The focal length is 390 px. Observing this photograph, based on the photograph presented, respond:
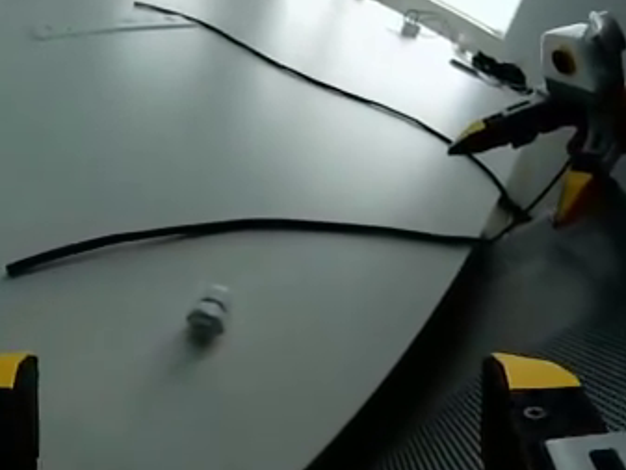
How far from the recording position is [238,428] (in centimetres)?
19.5

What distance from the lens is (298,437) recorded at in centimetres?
20.4

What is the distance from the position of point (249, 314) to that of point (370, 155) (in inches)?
11.36

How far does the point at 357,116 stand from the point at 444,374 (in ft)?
1.28

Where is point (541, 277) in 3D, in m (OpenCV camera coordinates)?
(0.208, 0.044, 0.313)

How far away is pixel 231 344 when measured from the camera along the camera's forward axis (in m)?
0.23

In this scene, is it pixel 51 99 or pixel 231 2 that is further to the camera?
pixel 231 2

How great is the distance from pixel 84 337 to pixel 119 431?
0.06m

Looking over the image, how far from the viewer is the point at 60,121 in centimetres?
30.4

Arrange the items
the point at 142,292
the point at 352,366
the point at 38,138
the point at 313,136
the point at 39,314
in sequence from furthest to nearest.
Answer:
the point at 313,136
the point at 38,138
the point at 352,366
the point at 142,292
the point at 39,314

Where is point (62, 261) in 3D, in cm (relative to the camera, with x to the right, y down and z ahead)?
(-15.9, 2.1, 21.6)

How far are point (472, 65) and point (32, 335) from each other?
5.472 feet

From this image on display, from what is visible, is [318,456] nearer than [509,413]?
No

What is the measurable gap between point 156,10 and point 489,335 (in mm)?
746

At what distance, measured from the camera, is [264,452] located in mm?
190

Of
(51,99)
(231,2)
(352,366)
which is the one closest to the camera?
(352,366)

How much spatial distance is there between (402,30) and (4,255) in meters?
1.52

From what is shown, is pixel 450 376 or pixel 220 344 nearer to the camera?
pixel 220 344

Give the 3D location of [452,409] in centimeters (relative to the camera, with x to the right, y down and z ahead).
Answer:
(9.3, 11.5, 22.8)

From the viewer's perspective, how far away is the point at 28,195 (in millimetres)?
235

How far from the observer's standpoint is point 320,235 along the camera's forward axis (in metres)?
0.33

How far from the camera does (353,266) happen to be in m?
0.32

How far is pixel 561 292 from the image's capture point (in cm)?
27.5
